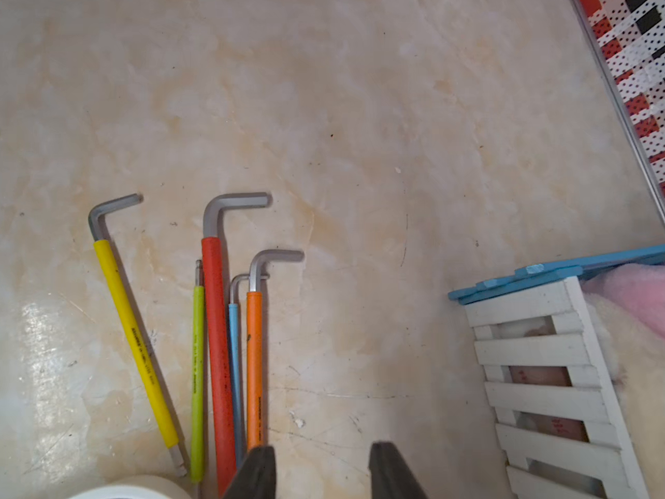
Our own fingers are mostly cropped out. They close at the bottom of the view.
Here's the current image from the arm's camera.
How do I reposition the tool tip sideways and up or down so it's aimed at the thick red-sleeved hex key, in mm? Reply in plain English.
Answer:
The lateral and vertical move bringing the gripper in line with the thick red-sleeved hex key is 65 millimeters left and 14 millimeters up.
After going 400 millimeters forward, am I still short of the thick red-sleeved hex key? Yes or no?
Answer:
No
